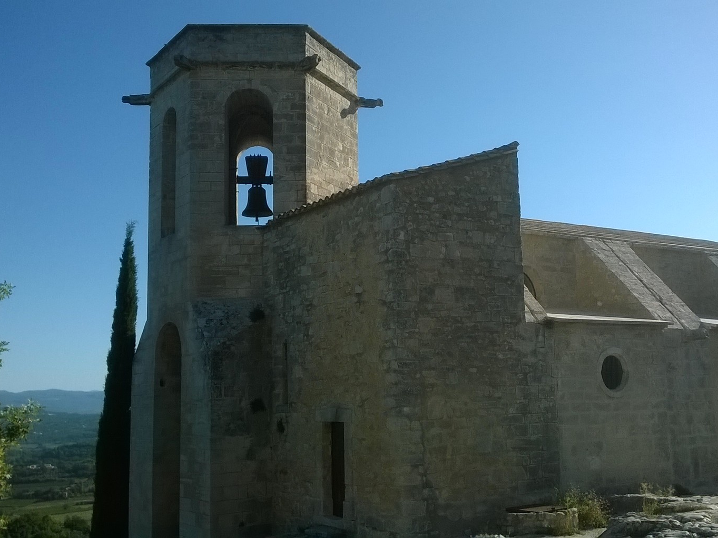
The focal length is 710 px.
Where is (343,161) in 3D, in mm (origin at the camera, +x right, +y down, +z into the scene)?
(-284, -1946, 12886)

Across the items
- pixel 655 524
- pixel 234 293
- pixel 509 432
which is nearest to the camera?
pixel 655 524

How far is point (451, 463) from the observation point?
8777 mm

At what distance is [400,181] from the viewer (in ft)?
29.8

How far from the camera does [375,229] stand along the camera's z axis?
30.4 ft

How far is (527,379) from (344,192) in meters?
3.57

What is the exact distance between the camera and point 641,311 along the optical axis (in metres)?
11.5

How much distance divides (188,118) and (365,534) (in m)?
7.13

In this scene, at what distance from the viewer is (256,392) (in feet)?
36.2

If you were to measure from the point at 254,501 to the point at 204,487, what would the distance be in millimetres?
768

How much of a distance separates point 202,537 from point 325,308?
3812mm

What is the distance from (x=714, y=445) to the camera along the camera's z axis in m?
11.5

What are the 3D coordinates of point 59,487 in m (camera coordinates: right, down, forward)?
(-19.25, 14.07, 46.50)

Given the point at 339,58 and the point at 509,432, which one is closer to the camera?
the point at 509,432

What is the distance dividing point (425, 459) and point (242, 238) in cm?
501

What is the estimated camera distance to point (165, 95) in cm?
1276

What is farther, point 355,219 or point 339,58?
point 339,58

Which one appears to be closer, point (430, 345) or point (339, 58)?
point (430, 345)

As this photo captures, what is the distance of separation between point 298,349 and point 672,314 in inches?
245

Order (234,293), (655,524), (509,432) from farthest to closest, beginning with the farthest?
1. (234,293)
2. (509,432)
3. (655,524)

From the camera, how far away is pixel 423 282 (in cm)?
904

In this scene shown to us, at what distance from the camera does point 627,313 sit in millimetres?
11699

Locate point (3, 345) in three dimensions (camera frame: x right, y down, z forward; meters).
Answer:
(-4.46, 0.96, 9.13)
